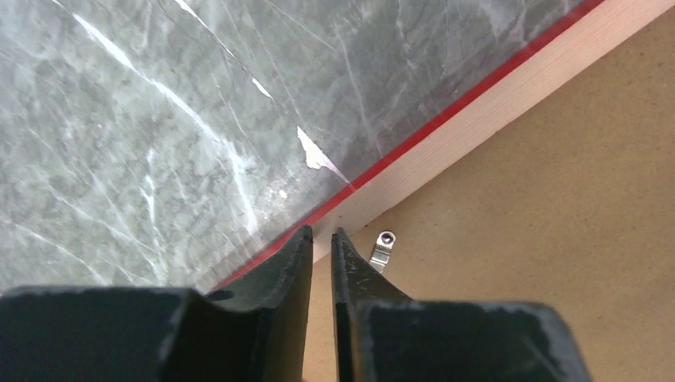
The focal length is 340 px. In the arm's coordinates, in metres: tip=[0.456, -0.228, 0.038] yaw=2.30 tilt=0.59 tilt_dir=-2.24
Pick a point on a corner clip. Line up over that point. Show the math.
Corner clip: at (383, 249)
Going straight down, the gripper lands at: (329, 216)
Offset right in the image ≈ 0.026 m
Offset up in the image ≈ -0.011 m
Image right, in the arm's axes = (cos(yaw), sin(yaw)) = (cos(2.30), sin(2.30)) = (-0.666, 0.746)
Image up, in the arm's axes = (-sin(yaw), cos(yaw)) = (-0.746, -0.666)
Move = offset right · image right + offset up · image up = 0.026 · (-0.666, 0.746) + (-0.011) · (-0.746, -0.666) = (-0.009, 0.027) m
Goal = tip + move = (0.456, -0.228) + (-0.009, 0.027) = (0.447, -0.201) m
Distance to move = √((-0.009)² + 0.027²) = 0.028 m
Lined up to begin with (within 0.02 m)? 0.028 ≥ 0.02, so no
